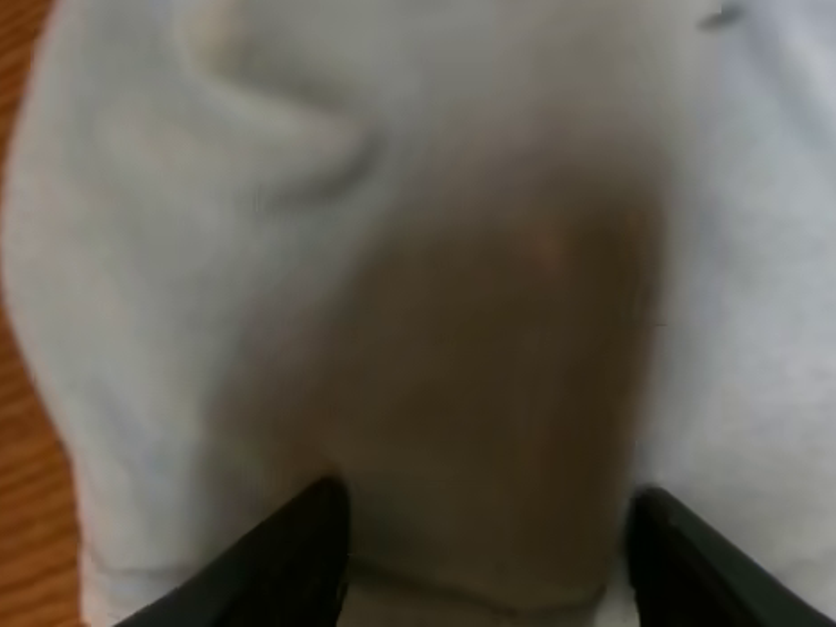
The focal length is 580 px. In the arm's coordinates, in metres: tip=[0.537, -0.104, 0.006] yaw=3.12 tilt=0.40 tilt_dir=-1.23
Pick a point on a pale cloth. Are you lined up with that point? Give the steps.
Pale cloth: at (267, 119)
Going straight down, the gripper lands at: (494, 496)
Offset right in the image ~ -0.040 m
Offset up in the image ~ 0.065 m
Image right, in the arm's axes = (cos(yaw), sin(yaw)) = (cos(3.12), sin(3.12)) = (-1.000, 0.022)
Image up, in the arm's axes = (-sin(yaw), cos(yaw)) = (-0.022, -1.000)
Move = offset right * image right + offset up * image up = -0.040 * (-1.000, 0.022) + 0.065 * (-0.022, -1.000) = (0.039, -0.066) m
New position = tip + move = (0.537, -0.104) + (0.039, -0.066) = (0.576, -0.170) m
Distance to move = sqrt(0.039**2 + (-0.066)**2) = 0.077 m
Lined up (within 0.02 m)? 0.077 >= 0.02, so no
